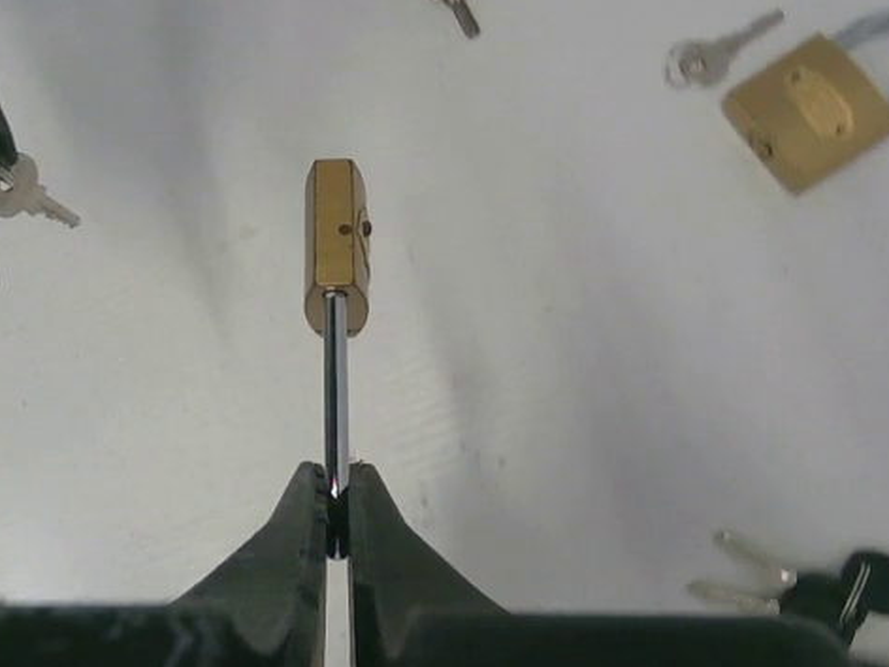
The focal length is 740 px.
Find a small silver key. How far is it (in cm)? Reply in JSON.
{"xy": [697, 63], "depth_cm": 29.7}
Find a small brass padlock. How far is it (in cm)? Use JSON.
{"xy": [810, 110], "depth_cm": 27.1}
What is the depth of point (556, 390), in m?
0.299
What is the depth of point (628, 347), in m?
0.294
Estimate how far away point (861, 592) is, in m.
0.258
